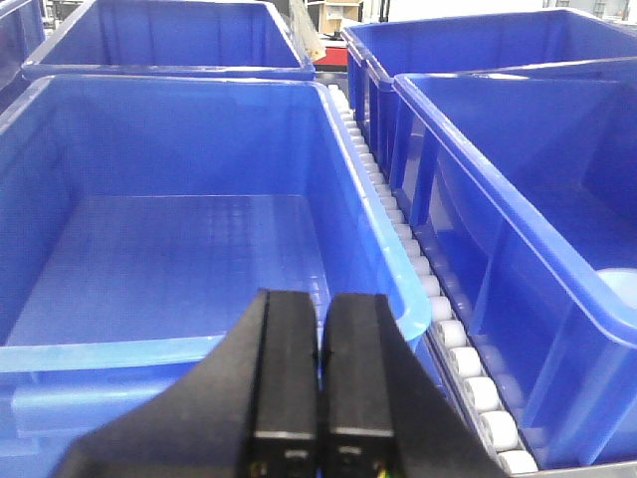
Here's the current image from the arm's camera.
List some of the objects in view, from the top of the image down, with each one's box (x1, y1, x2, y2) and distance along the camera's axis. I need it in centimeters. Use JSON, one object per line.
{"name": "blue plastic bin", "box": [23, 0, 316, 81], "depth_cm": 99.5}
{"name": "blue plastic bin", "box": [343, 9, 637, 172], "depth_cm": 91.9}
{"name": "blue plastic bin", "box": [390, 75, 637, 468], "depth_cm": 38.5}
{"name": "blue plastic bin", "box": [0, 76, 431, 395], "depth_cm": 59.0}
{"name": "white roller wheel", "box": [374, 183, 392, 197], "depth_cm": 69.9}
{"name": "white roller wheel", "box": [381, 196, 398, 210], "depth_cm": 67.6}
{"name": "white round object", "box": [386, 209, 405, 224], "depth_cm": 65.1}
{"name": "white roller wheel", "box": [394, 224, 413, 240], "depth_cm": 62.5}
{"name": "white roller wheel", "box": [401, 239, 421, 257], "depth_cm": 60.1}
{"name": "white roller wheel", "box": [410, 256, 431, 276], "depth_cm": 57.4}
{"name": "white roller wheel", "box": [419, 275, 441, 297], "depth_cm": 55.1}
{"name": "white roller wheel", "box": [429, 296, 453, 322], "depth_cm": 51.9}
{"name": "white roller wheel", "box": [435, 320, 467, 349], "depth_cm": 49.1}
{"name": "white roller wheel", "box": [450, 347, 482, 378], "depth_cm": 46.1}
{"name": "white roller wheel", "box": [465, 376, 500, 413], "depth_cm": 43.0}
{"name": "white roller wheel", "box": [481, 410, 519, 452], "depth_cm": 39.8}

